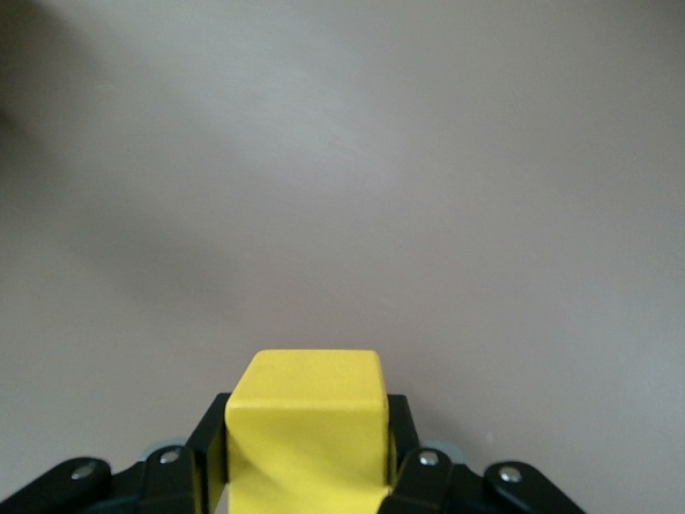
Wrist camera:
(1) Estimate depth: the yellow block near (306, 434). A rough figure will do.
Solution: Roughly 13 centimetres.
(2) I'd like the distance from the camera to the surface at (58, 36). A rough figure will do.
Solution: Roughly 36 centimetres.
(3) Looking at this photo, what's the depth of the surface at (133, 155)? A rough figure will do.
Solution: Roughly 36 centimetres.
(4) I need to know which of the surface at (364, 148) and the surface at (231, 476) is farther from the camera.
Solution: The surface at (364, 148).
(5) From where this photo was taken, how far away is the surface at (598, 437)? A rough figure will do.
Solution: Roughly 34 centimetres.
